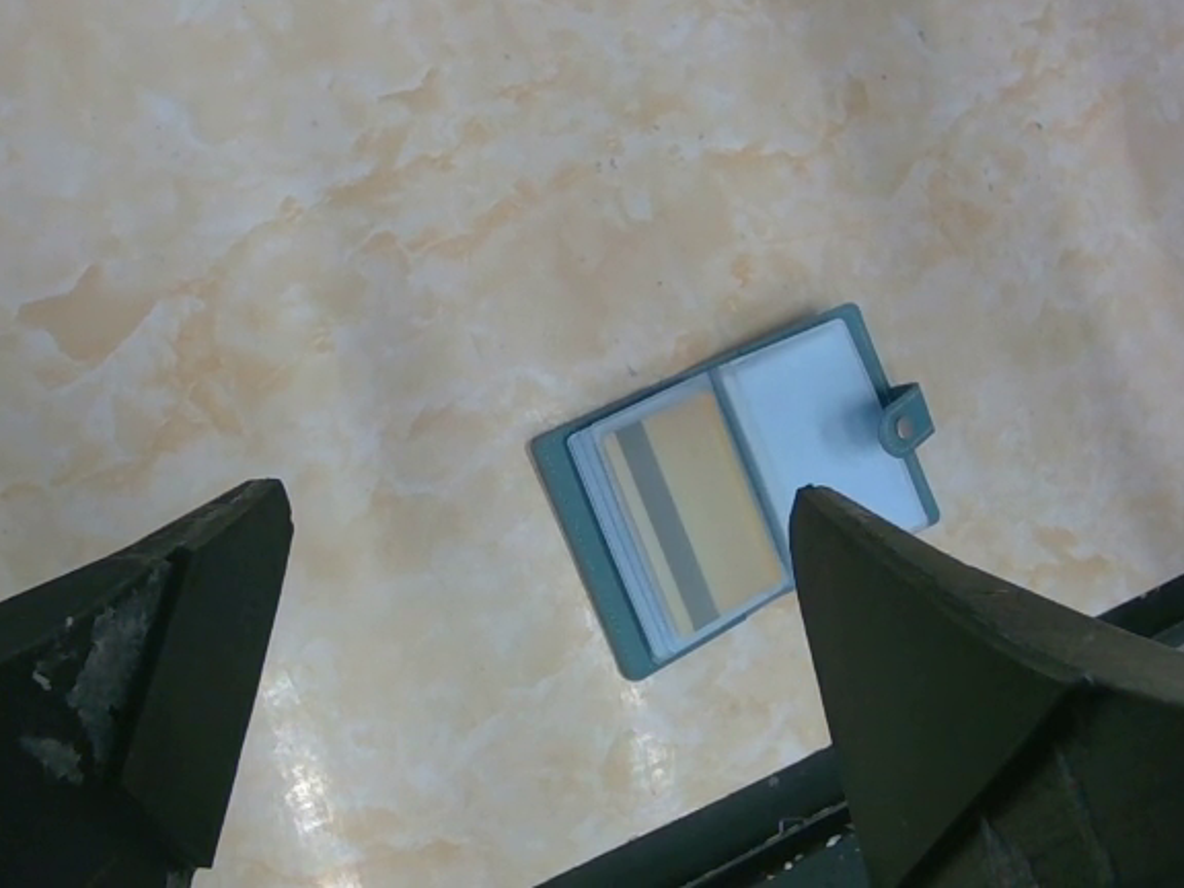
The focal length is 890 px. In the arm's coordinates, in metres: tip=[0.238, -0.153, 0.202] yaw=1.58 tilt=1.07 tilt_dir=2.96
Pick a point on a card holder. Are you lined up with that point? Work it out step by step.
Card holder: pixel (732, 488)
Going straight down, the gripper lands at: (361, 528)
Offset right in the picture ≈ 0.149 m
Offset up in the picture ≈ 0.017 m
Picture right, in the arm's axes = (cos(yaw), sin(yaw)) = (cos(1.58), sin(1.58)) = (-0.009, 1.000)
Picture up, in the arm's axes = (-sin(yaw), cos(yaw)) = (-1.000, -0.009)
Move = offset right * picture right + offset up * picture up = 0.149 * (-0.009, 1.000) + 0.017 * (-1.000, -0.009) = (-0.018, 0.149) m
Target = tip + move = (0.238, -0.153) + (-0.018, 0.149) = (0.220, -0.004) m
Length of the move = sqrt((-0.018)^2 + 0.149^2) = 0.150 m
Lined up (within 0.02 m)? 0.150 >= 0.02, so no
